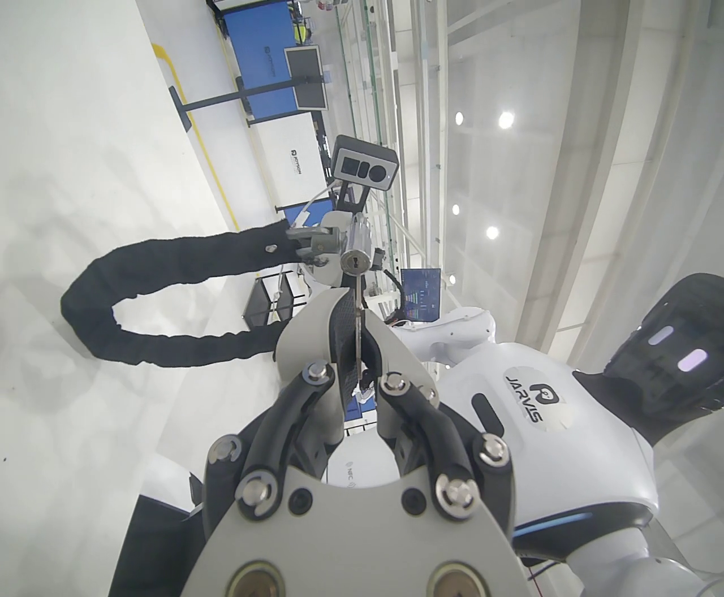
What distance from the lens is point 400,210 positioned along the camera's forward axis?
5.244m

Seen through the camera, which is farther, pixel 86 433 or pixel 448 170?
pixel 448 170

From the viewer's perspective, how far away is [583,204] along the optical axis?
3.414 metres

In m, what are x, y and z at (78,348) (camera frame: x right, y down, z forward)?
(-0.244, 0.034, 0.223)

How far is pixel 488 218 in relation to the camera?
4.271 meters

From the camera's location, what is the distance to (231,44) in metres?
2.940

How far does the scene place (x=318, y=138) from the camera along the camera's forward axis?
352.9 centimetres

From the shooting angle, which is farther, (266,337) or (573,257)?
(573,257)

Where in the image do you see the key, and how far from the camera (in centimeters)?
(358, 333), 12.0 centimeters

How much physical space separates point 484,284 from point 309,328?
5.289 meters

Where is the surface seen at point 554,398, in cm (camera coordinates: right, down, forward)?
(25.1, 11.3, 33.5)

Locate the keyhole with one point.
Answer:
(354,261)

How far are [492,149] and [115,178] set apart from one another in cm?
468.2

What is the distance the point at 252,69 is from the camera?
10.019ft

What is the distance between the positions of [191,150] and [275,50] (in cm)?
369.0

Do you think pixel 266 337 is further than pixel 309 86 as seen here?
No

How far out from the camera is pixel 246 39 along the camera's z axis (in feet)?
9.527

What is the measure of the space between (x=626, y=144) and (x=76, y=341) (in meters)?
4.383

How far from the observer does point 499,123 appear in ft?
11.677
